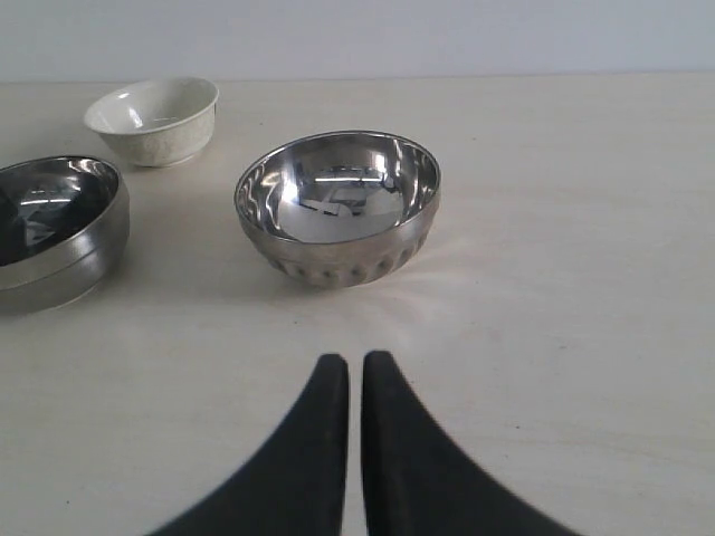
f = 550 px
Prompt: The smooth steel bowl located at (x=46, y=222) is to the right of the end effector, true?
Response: no

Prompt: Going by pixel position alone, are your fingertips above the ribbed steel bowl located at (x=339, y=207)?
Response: no

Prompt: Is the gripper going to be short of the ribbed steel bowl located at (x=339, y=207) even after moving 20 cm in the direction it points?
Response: yes

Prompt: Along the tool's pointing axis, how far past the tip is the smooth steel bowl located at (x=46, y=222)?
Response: approximately 29.8 cm

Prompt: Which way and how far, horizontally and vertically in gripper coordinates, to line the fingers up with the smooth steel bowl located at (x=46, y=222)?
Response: left: 22.9 cm, then down: 5.8 cm

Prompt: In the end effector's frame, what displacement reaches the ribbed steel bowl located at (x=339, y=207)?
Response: left: 0.8 cm, then down: 3.7 cm, then forward: 26.6 cm

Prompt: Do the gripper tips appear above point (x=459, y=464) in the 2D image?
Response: yes

